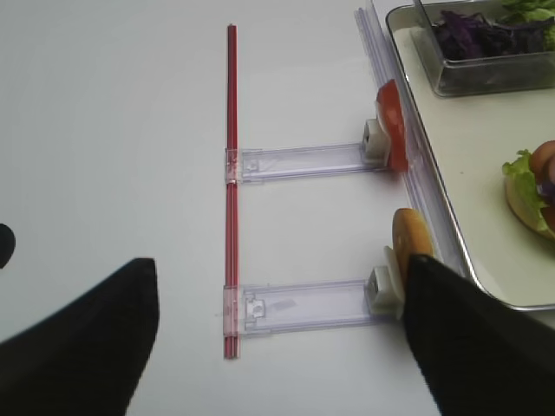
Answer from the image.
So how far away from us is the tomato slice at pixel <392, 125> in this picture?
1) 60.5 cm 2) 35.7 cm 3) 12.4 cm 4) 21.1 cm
2) 35.7 cm
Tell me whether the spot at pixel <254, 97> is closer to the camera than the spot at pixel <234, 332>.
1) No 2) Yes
1) No
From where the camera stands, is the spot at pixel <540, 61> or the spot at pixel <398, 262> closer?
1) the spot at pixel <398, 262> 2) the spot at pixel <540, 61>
1) the spot at pixel <398, 262>
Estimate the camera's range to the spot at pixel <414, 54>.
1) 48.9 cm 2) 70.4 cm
1) 48.9 cm
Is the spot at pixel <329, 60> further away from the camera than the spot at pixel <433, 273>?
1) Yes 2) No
1) Yes
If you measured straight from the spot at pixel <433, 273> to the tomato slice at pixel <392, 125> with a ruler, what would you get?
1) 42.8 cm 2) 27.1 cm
2) 27.1 cm
